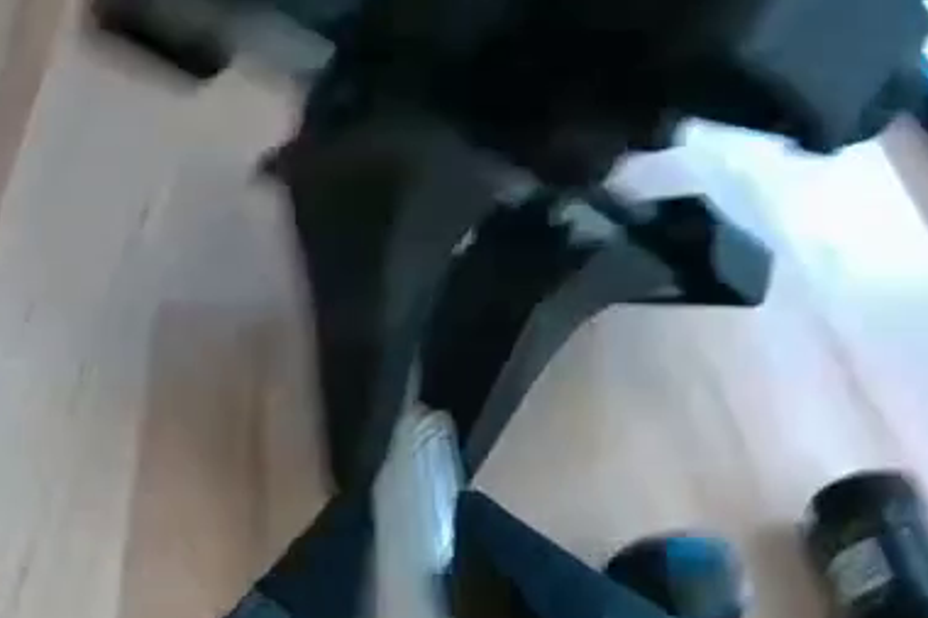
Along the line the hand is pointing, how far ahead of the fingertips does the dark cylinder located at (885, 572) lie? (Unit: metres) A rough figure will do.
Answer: About 0.07 m.
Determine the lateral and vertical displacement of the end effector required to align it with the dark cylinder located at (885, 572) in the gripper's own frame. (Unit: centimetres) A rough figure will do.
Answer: 12 cm to the right, then 6 cm down.
